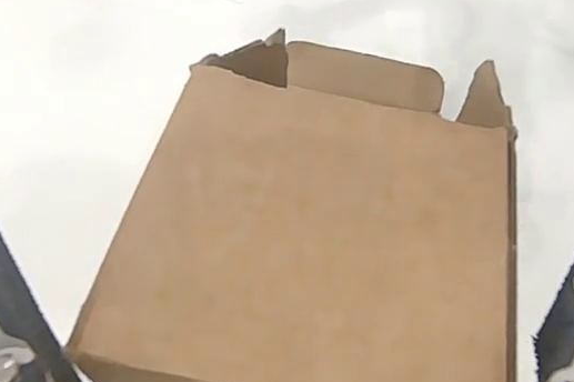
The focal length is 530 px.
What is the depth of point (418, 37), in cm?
27.4
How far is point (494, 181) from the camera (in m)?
0.122
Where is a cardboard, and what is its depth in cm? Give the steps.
Position in the image: (301, 299)
Edge pixels: (116, 235), (513, 290)
Size in pixels = sqrt((513 - 116)^2 + (290 - 235)^2) = 401 px
True size ≈ 8.2 cm
Depth = focal length * true size / size in pixels = 530 * 8.2 / 401 = 10.8 cm
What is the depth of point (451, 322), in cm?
10.1
